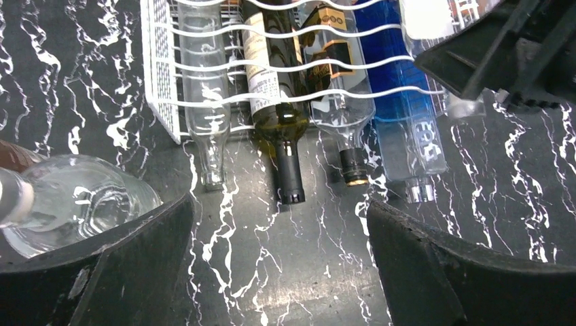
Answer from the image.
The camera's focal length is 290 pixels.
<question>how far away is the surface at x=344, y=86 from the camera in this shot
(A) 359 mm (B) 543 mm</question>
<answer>(A) 359 mm</answer>
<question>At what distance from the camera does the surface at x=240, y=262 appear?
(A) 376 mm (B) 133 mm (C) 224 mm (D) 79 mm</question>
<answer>(A) 376 mm</answer>
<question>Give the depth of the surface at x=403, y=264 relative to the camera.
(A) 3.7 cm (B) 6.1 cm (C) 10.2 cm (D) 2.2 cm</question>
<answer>(C) 10.2 cm</answer>
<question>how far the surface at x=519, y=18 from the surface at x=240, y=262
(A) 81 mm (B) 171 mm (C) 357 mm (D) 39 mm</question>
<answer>(C) 357 mm</answer>
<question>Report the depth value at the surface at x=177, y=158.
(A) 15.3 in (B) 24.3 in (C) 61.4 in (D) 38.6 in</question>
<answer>(A) 15.3 in</answer>
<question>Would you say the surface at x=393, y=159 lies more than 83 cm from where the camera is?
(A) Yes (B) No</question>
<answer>(B) No</answer>
